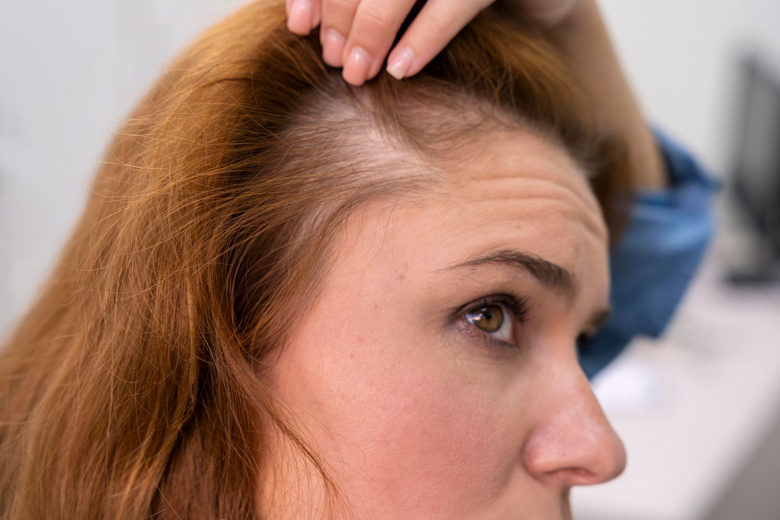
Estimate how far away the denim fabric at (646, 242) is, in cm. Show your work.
Edges: (674, 141), (589, 378)
Real size ~ 12.9 cm
Size in the image = sqrt((674 - 589)**2 + (378 - 141)**2) = 252 px
Focal length ~ 1240 px
Distance from the camera = focal length * real size / size in the image = 1240 * 12.9 / 252 = 63.5 cm
